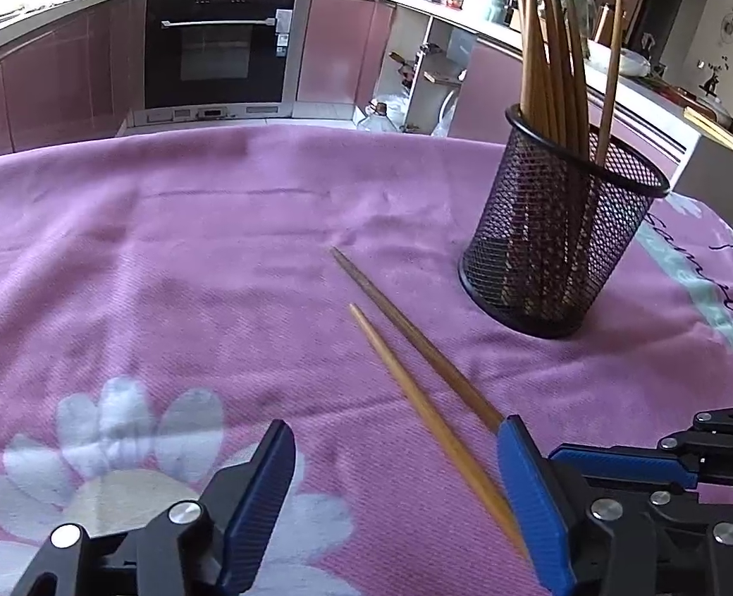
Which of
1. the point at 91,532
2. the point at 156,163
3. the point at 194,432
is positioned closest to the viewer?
the point at 91,532

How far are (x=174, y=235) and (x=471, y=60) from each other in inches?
49.53

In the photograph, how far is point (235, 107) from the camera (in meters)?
2.061

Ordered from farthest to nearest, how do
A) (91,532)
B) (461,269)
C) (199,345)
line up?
(461,269), (199,345), (91,532)

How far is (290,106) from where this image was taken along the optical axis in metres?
2.148

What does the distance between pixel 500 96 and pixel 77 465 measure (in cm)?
121.8

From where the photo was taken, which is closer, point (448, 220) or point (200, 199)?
point (200, 199)

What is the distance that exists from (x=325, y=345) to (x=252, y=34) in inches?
85.20

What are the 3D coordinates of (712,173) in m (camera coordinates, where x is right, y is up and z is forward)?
(0.640, 0.242, 0.595)

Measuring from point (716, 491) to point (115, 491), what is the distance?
0.846 feet

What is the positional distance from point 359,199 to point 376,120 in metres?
1.524

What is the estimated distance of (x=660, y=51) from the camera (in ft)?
9.586

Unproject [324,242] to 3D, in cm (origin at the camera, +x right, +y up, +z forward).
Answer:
(-2.3, 2.9, 23.1)

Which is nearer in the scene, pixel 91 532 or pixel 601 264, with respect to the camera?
pixel 91 532

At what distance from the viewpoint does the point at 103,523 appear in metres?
0.106

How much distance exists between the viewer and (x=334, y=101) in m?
2.206

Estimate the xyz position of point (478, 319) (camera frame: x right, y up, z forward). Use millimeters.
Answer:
(55, -11, 208)

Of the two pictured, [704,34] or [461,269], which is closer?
[461,269]

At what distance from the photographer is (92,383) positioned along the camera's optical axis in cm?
14.3

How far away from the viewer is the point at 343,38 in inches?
76.69

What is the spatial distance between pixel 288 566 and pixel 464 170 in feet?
0.967

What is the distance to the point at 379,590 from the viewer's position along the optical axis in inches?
4.35

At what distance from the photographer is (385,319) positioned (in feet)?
0.645
